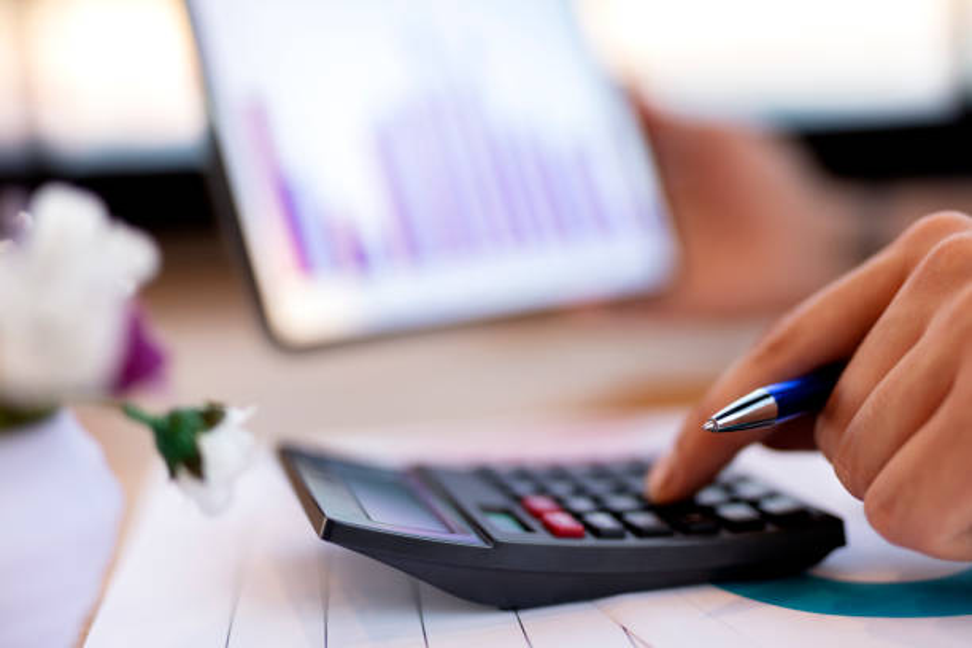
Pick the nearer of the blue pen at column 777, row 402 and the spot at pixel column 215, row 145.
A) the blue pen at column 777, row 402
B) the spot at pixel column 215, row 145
A)
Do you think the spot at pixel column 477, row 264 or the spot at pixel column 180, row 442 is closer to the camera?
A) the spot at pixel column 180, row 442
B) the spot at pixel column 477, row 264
A)
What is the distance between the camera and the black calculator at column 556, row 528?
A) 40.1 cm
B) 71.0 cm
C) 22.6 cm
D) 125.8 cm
A)
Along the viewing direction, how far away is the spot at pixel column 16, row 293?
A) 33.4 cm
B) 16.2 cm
A)
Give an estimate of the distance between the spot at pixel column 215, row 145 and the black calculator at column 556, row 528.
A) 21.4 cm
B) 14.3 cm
A)
